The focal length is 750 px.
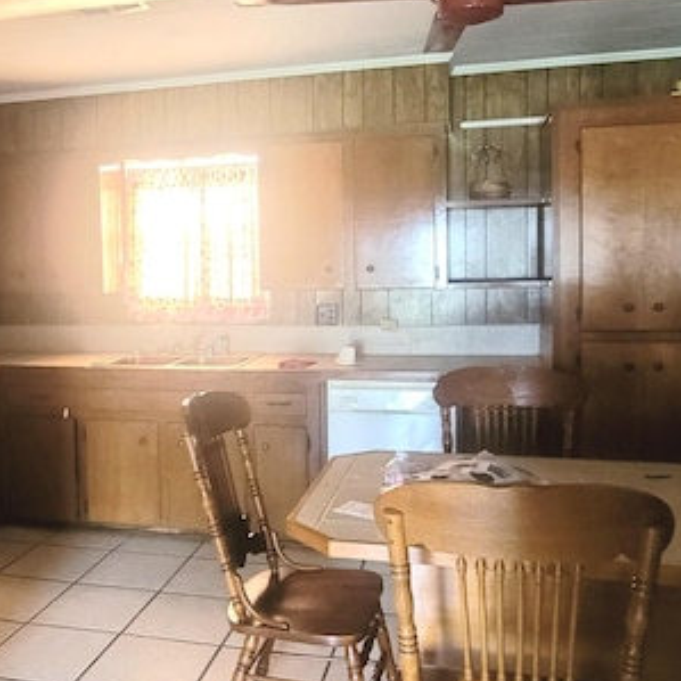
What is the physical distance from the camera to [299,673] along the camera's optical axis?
2717mm

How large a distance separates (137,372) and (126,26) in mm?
1731

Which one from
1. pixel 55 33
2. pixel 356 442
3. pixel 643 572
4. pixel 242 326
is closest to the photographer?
pixel 643 572

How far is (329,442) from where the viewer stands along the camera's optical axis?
12.5 feet

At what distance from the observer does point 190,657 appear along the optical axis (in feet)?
9.17

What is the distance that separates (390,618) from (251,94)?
2823mm

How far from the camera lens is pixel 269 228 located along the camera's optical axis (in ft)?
13.7

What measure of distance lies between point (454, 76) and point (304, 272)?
1301 millimetres

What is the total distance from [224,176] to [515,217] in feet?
5.30

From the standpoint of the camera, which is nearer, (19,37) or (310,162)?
(19,37)

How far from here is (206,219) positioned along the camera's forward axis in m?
4.35

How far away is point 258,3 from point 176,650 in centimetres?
230

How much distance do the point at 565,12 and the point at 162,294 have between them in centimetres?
258

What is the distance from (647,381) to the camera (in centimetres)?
345

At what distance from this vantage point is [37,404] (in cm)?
403

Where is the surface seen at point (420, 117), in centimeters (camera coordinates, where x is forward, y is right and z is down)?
(409, 40, -120)

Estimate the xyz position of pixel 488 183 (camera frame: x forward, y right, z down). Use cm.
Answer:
(394, 72, -80)

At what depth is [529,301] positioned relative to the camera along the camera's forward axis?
4.18 m

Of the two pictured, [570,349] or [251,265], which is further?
[251,265]

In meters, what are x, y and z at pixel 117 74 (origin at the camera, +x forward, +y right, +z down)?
(4.03, -1.25, -1.50)

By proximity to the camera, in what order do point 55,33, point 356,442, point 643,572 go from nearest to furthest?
point 643,572 < point 55,33 < point 356,442

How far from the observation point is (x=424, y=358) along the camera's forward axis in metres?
4.16

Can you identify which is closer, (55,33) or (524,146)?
(55,33)
